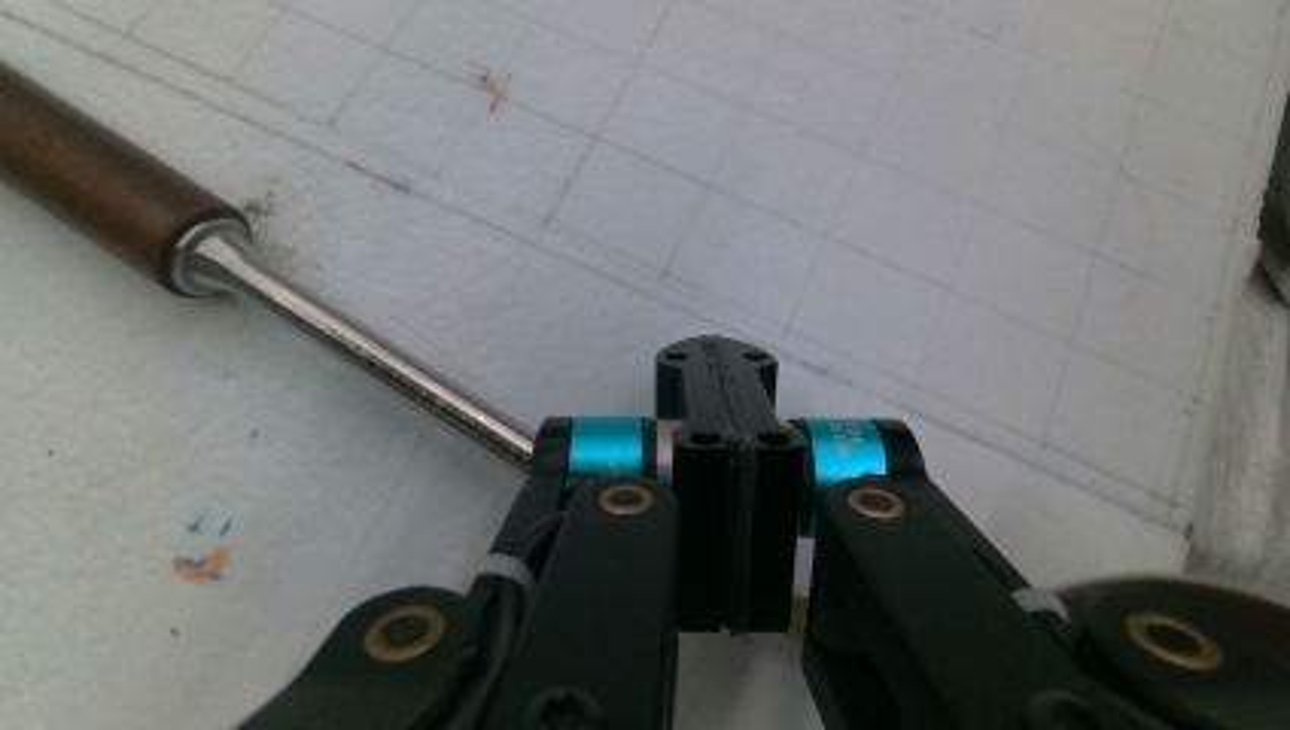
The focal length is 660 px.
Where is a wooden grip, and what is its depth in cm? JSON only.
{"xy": [104, 187], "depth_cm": 10.8}
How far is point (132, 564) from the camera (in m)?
0.103
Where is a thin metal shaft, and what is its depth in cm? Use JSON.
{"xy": [211, 266], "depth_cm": 11.0}
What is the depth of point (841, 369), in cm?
11.5
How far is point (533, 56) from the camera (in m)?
0.132
